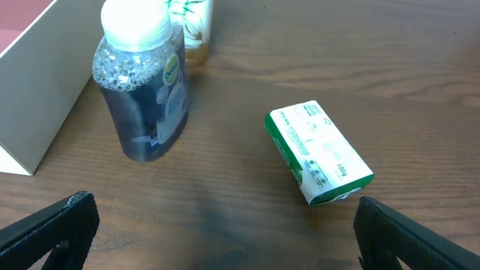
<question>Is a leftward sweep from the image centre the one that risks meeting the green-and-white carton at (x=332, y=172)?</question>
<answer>no</answer>
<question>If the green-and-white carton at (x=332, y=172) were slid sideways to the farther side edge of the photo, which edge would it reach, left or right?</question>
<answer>left</answer>
